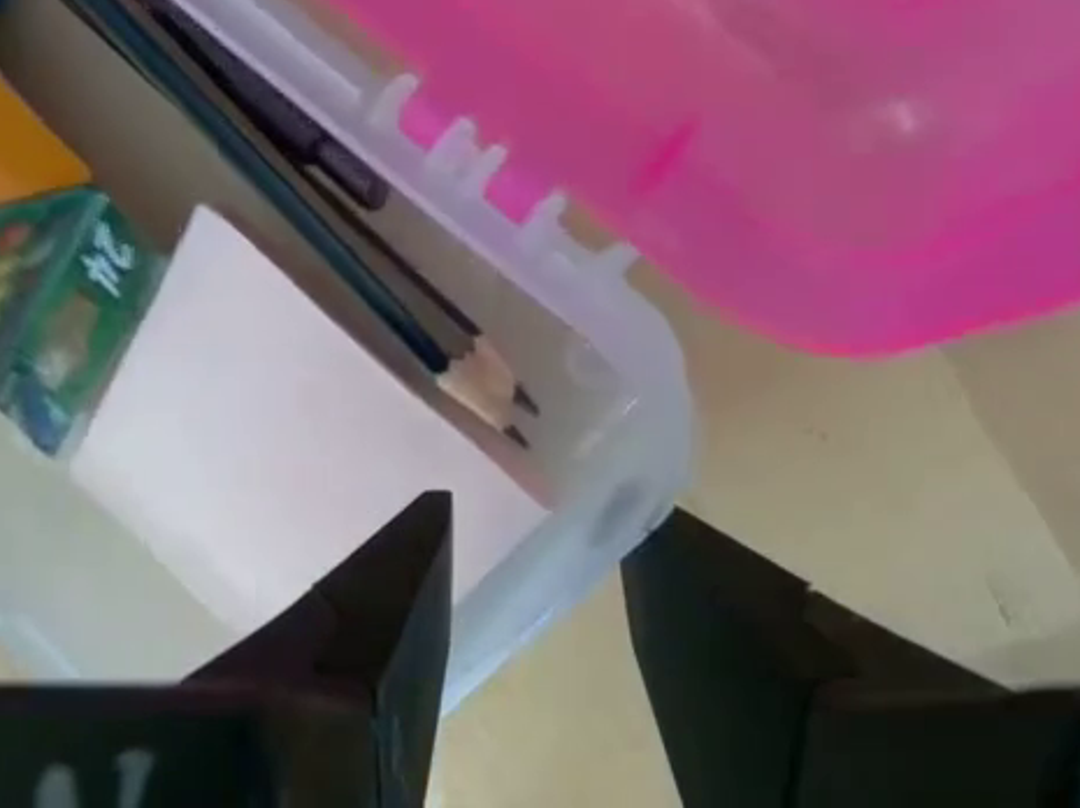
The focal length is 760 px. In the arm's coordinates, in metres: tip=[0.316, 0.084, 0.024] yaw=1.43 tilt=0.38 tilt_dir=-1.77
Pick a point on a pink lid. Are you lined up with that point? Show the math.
Pink lid: pixel (900, 154)
Spot straight below the gripper: (599, 435)
Offset right in the picture ≈ 0.040 m
Offset up in the picture ≈ 0.050 m
Picture right, in the arm's axes = (cos(yaw), sin(yaw)) = (cos(1.43), sin(1.43)) = (0.140, 0.990)
Picture up, in the arm's axes = (-sin(yaw), cos(yaw)) = (-0.990, 0.140)
Move = offset right × picture right + offset up × picture up = 0.040 × (0.140, 0.990) + 0.050 × (-0.990, 0.140) = (-0.044, 0.047) m
New position = tip + move = (0.316, 0.084) + (-0.044, 0.047) = (0.272, 0.131) m
Length of the move = √((-0.044)² + 0.047²) = 0.064 m
Lined up (within 0.02 m)? 0.064 ≥ 0.02, so no
